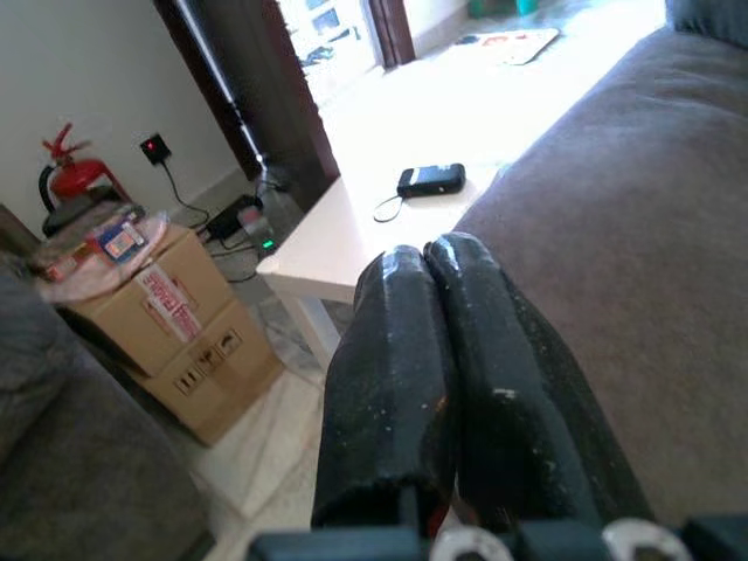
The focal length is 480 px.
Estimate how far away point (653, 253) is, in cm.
33.2
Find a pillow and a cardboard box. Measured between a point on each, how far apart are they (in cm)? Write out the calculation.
Pillow: at (720, 20), depth ≈ 52.1 cm
Cardboard box: at (219, 374), depth ≈ 95.7 cm
Difference across the image ≈ 84.4 cm
Depth difference = 95.7 − 52.1 = 43.6 cm
Straight-line distance = √(difference across the image² + depth difference²) = √(84.4² + 43.6²) = 95.0 cm
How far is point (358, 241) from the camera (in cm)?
79.9
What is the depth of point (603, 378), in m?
0.281
